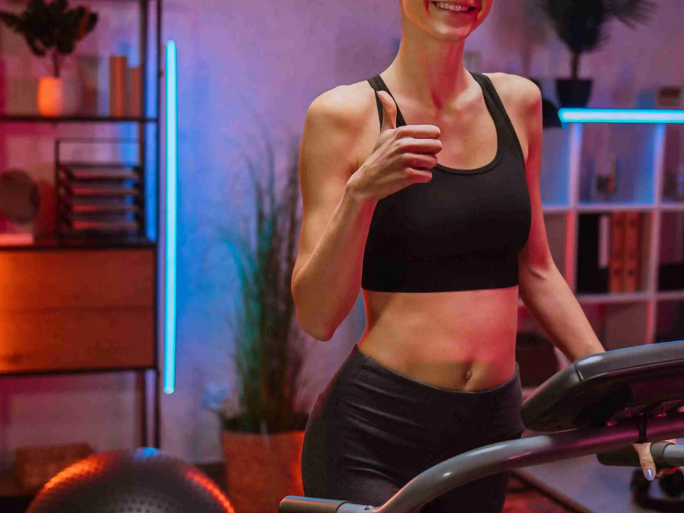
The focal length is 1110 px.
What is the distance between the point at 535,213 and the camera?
1.62 meters

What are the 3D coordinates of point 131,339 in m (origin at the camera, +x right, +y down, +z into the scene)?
(-0.70, 0.27, 3.74)

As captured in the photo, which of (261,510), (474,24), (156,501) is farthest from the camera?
(261,510)

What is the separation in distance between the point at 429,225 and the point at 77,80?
252 centimetres

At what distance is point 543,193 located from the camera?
4.22m

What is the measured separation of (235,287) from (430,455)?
2715 mm

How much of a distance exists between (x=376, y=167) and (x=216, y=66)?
9.27 feet

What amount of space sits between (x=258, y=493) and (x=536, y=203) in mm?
2416

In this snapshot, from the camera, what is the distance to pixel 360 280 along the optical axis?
4.89 feet

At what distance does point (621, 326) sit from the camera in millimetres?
4475

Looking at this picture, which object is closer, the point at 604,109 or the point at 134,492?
the point at 134,492

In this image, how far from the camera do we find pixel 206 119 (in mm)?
4042

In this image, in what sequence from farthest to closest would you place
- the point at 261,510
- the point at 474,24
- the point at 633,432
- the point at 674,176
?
the point at 674,176 > the point at 261,510 > the point at 474,24 > the point at 633,432

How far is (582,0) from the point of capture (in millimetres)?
4063

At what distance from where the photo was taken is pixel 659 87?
4.50m

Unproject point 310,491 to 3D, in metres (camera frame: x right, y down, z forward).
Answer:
(-0.04, 0.33, 1.56)

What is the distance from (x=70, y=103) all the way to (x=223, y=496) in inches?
64.5

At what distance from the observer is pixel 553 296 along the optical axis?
163 cm

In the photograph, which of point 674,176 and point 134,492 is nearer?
point 134,492

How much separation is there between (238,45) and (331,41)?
1.15ft

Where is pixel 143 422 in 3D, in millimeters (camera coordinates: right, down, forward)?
(-706, 589, 4019)

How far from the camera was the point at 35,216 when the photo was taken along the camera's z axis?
150 inches
